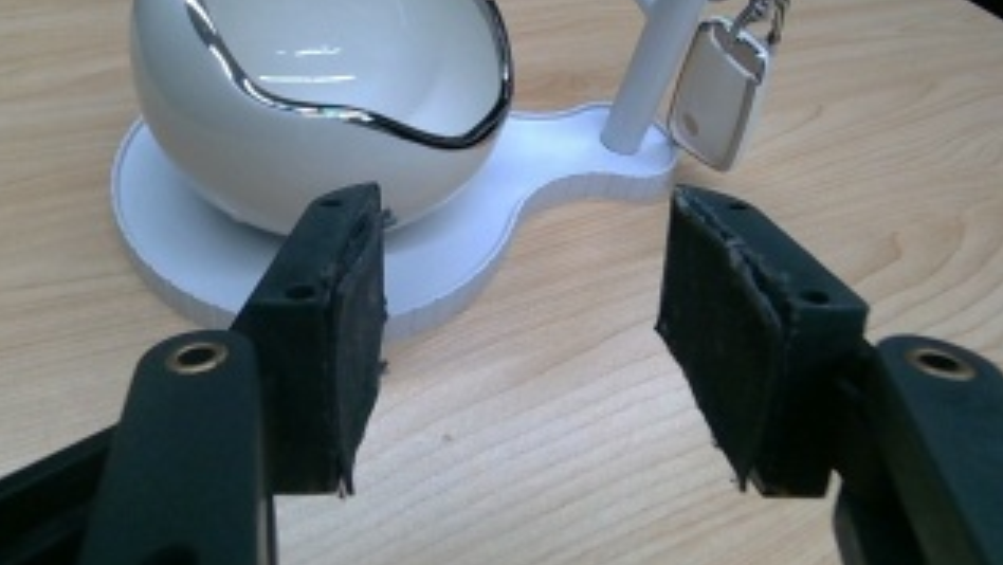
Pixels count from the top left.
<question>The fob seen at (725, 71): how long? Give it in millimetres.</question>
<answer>58 mm.</answer>
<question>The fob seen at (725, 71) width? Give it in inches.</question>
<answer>1.4 in.</answer>
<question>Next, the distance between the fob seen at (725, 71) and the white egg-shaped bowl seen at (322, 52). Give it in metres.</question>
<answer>0.169 m.</answer>
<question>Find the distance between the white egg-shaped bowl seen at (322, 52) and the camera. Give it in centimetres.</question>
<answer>28.9 cm.</answer>
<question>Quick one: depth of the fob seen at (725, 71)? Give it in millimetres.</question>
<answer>288 mm.</answer>
